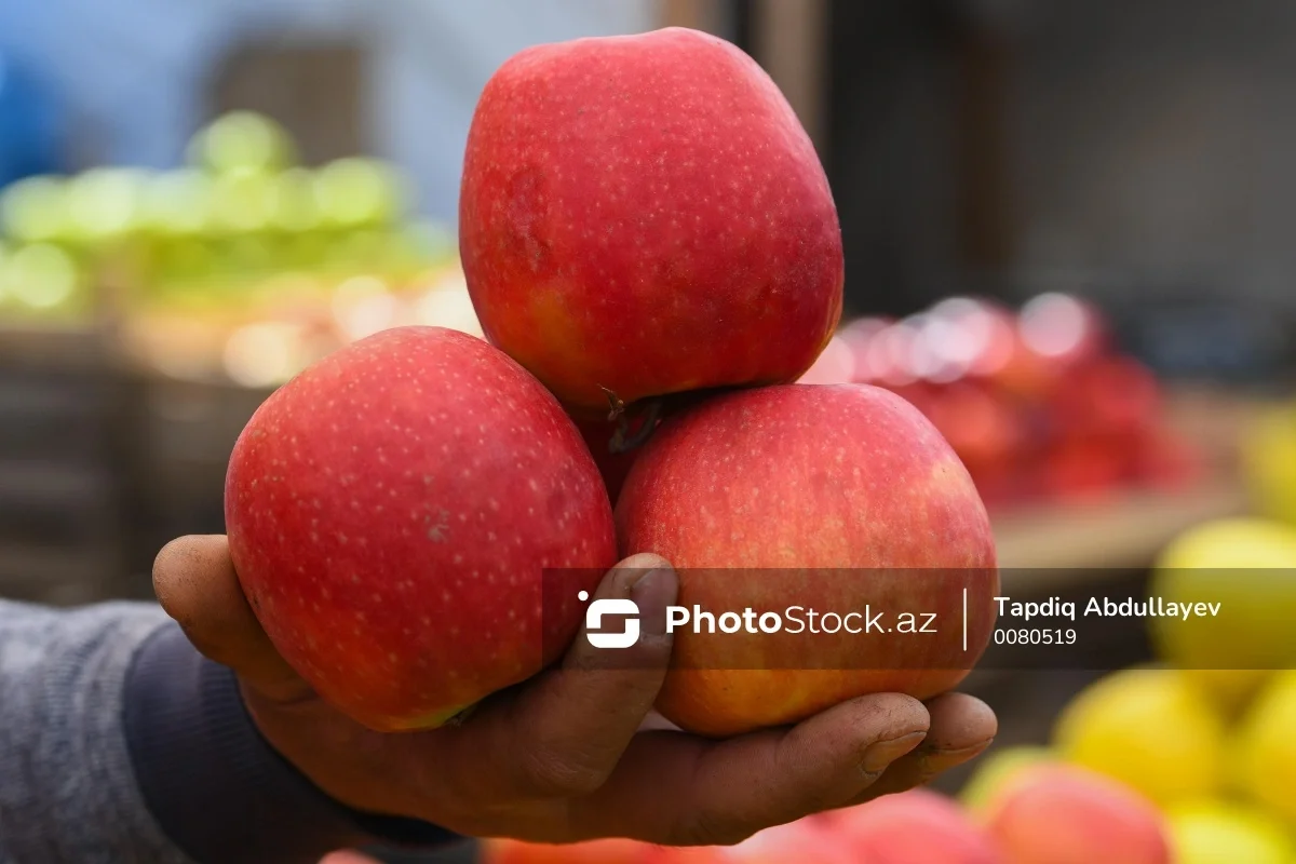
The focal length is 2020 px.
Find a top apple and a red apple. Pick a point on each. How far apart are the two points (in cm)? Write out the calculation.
Top apple: pixel (648, 219), depth ≈ 40.9 cm
Red apple: pixel (416, 525), depth ≈ 38.3 cm
Offset across the image ≈ 7.5 cm
Depth offset = 40.9 - 38.3 = 2.6 cm
Total distance = √(offset across the image² + depth offset²) = √(7.5² + 2.6²) = 7.9 cm
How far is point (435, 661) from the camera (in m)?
0.386
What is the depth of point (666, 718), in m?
0.416
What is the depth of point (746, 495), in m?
0.399
